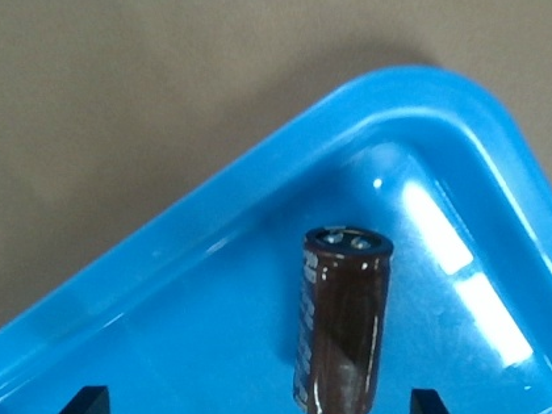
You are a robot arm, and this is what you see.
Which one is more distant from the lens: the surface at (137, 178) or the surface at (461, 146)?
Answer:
The surface at (137, 178).
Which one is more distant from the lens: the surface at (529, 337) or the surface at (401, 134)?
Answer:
The surface at (529, 337).
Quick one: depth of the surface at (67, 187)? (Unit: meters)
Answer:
0.181 metres.
